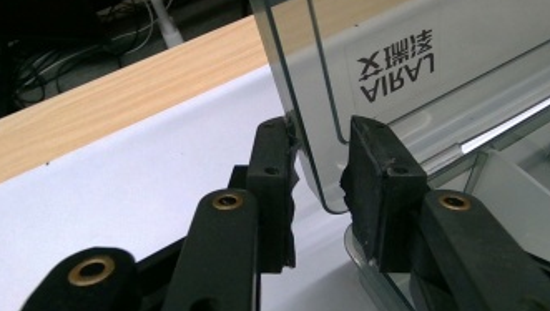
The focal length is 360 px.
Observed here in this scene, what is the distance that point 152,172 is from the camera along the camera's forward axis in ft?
0.605

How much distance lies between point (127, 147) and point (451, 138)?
16.2 centimetres

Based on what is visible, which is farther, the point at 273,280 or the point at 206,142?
the point at 206,142

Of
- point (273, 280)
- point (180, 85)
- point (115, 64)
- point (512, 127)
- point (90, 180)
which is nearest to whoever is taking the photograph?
point (512, 127)

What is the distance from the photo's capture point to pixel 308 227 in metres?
0.148

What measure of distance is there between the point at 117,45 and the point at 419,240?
172.8 cm

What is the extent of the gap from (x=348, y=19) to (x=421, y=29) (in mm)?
23

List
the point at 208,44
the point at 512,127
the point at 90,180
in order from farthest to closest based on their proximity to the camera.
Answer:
the point at 208,44, the point at 90,180, the point at 512,127

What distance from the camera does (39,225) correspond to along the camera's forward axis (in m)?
0.177

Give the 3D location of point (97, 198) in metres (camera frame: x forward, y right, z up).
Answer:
(0.180, -0.086, -0.021)

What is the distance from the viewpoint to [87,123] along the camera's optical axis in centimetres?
25.4

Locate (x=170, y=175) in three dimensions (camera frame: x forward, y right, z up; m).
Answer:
(0.181, -0.051, -0.010)

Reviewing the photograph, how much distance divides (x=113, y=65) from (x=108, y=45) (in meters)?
0.154

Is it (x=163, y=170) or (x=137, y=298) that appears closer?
(x=137, y=298)

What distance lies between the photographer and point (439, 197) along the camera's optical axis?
70 mm

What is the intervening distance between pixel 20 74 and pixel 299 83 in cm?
184.6

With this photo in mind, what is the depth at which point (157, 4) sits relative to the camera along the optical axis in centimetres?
140.7

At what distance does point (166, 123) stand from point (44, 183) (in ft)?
0.226

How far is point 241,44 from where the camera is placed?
28.2 centimetres

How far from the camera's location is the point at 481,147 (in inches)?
4.03

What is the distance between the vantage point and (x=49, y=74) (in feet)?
5.014

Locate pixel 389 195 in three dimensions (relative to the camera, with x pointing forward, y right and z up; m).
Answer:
(0.074, 0.024, -0.008)

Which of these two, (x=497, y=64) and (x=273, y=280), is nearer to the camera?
(x=497, y=64)
